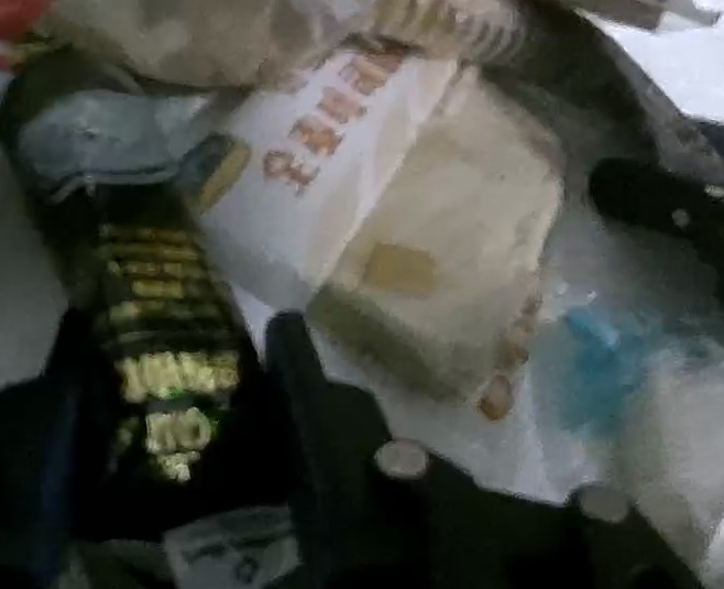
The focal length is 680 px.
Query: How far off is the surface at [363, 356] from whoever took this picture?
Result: about 15.4cm
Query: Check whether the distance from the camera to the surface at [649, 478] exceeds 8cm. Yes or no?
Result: yes
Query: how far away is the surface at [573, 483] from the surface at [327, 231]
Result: about 8.8cm
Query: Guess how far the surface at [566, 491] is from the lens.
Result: about 15.8cm
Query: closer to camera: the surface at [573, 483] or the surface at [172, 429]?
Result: the surface at [172, 429]
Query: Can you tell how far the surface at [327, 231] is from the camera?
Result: about 15.1cm
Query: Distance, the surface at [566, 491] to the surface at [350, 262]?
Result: about 7.9cm
